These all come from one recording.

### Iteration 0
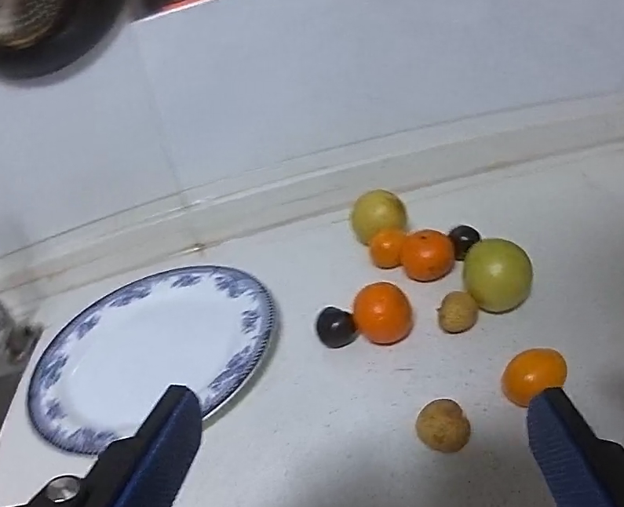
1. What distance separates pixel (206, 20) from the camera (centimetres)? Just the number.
41.6
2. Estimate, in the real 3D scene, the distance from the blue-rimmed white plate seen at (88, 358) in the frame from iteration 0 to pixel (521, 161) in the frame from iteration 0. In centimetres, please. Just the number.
49.2

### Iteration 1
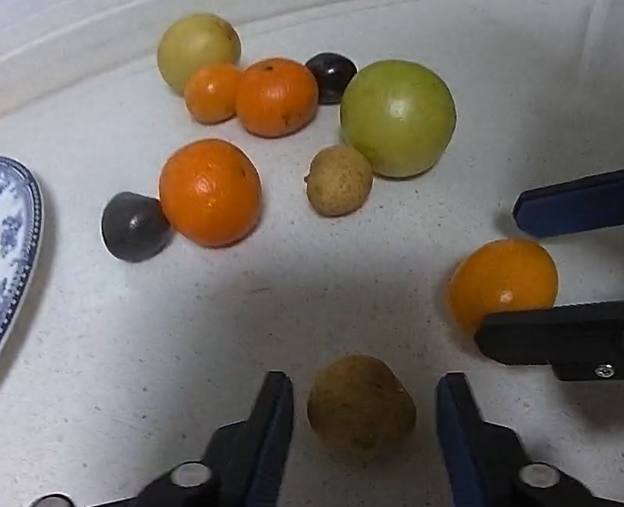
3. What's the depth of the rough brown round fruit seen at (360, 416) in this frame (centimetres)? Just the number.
11.0

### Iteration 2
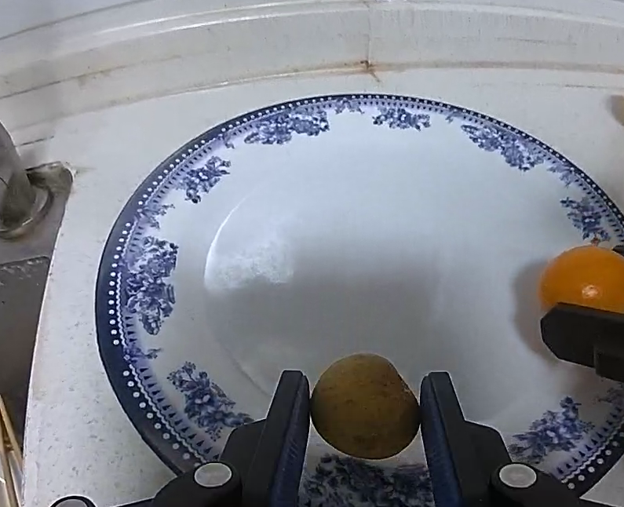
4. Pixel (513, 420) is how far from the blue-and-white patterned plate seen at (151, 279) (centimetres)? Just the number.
13.3
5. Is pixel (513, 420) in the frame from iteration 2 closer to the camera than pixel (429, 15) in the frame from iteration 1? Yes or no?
Yes
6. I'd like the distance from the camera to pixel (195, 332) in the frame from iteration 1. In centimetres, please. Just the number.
15.9
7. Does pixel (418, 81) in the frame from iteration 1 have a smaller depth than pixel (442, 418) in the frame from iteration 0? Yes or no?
Yes
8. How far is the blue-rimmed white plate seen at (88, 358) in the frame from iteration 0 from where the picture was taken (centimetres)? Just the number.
37.1
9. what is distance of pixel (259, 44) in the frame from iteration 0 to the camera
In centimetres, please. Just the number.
43.5
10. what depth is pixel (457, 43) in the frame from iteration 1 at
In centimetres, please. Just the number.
30.3
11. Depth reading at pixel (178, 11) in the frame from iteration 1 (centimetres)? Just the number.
31.9
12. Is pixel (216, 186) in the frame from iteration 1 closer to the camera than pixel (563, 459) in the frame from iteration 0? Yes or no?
No
